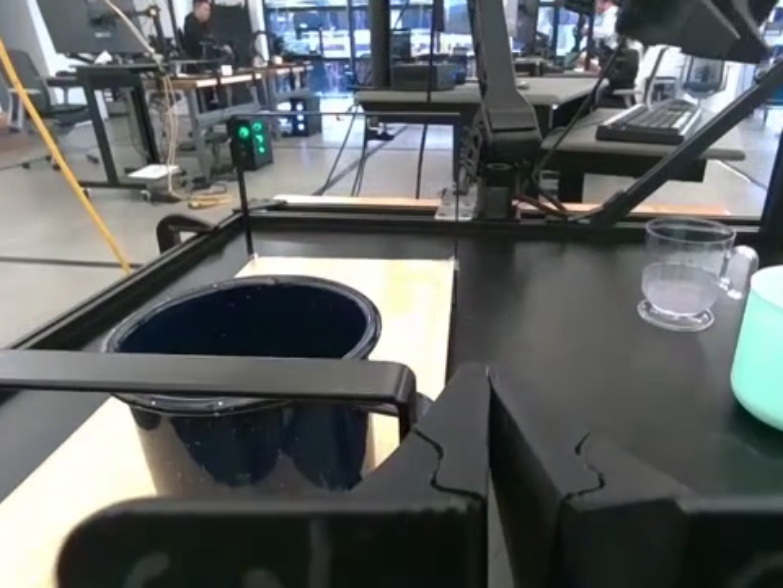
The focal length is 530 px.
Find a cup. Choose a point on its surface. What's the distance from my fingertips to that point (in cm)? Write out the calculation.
Where the fingertips would meet: at (487, 391), depth: about 11.0 cm
Cup: at (700, 268), depth: about 47.2 cm
Forward = object depth - fingertip depth = 47.2 - 11.0 = 36.2 cm
Right of the fingertips: about 22.5 cm
Down from the fingertips: about -4.6 cm
Distance = sqrt(forward^2 + right^2 + down^2) = sqrt(36.2^2 + 22.5^2 + (-4.6)^2) = 42.9 cm
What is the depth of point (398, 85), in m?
1.158
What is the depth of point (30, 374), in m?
0.093
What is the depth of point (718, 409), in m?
0.377
